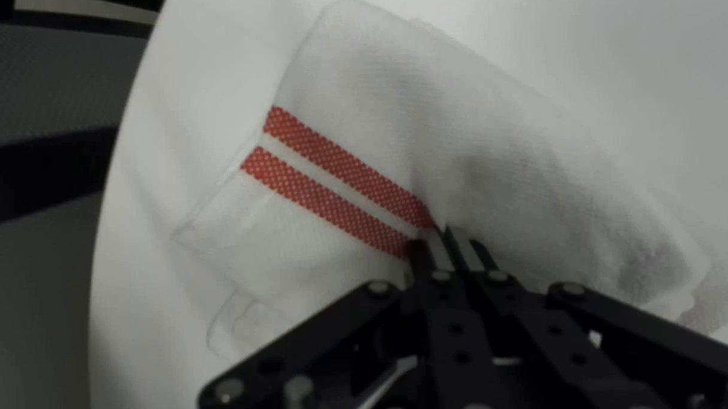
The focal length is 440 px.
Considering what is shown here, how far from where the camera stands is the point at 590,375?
85mm

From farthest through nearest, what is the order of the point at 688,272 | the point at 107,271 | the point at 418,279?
the point at 107,271
the point at 688,272
the point at 418,279

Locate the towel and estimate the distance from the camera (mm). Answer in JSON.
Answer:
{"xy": [359, 83], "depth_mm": 158}

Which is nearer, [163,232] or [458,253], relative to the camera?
[458,253]

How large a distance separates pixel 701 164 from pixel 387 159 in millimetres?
110

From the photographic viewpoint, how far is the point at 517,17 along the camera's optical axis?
0.523ft

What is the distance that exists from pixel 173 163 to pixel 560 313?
0.18m

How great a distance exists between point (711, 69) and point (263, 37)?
16.5 cm

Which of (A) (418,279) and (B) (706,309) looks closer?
(A) (418,279)

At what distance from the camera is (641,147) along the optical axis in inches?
6.24

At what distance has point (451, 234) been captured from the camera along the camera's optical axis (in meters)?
0.16

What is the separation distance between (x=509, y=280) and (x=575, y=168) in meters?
0.05

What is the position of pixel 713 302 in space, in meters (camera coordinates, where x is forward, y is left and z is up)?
(0.163, -0.129, -0.036)

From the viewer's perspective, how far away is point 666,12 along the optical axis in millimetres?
148

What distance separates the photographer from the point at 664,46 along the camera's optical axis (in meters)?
0.15

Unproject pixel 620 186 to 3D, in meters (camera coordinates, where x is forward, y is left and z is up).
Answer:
(0.152, -0.088, 0.006)

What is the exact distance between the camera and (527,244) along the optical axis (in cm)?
16.1

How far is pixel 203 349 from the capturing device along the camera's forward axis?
0.803 feet
